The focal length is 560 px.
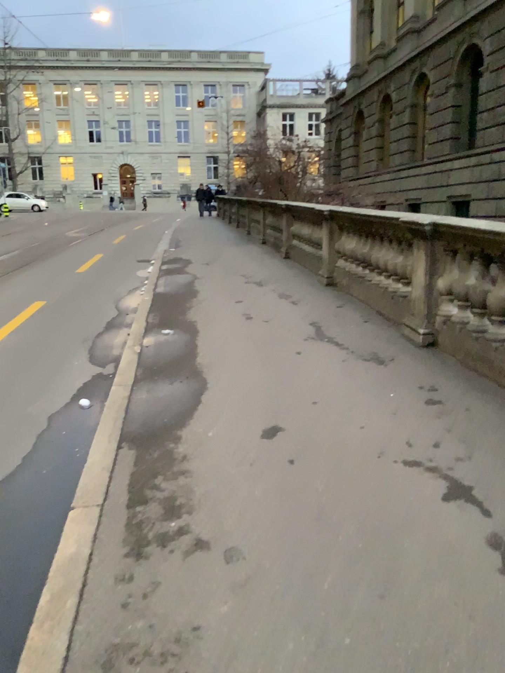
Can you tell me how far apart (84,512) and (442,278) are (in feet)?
10.8

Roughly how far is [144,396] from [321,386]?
1256mm

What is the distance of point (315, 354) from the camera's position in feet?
15.2

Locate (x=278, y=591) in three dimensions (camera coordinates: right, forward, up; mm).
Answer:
(99, 2021, -954)

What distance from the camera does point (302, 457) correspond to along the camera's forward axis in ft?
9.82

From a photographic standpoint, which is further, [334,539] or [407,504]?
[407,504]

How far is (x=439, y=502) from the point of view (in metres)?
2.53

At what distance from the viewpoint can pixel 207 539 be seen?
2328mm

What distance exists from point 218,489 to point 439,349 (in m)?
2.56

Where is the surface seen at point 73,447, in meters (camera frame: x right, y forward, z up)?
(-1.08, 3.37, -0.71)

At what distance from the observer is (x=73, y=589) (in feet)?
6.78

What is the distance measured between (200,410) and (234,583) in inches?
66.7

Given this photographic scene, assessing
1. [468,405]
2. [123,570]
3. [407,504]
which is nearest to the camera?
[123,570]

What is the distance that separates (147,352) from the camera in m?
4.99

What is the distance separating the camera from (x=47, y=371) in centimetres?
478

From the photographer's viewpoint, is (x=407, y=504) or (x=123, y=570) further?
(x=407, y=504)

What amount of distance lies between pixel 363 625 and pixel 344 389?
7.07 feet

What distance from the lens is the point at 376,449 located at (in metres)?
3.05

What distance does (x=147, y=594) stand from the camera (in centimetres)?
203

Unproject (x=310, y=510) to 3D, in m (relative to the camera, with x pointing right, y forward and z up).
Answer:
(0.27, 2.51, -0.82)

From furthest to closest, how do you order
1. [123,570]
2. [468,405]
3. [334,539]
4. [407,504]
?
[468,405]
[407,504]
[334,539]
[123,570]

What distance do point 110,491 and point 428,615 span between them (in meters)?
1.56
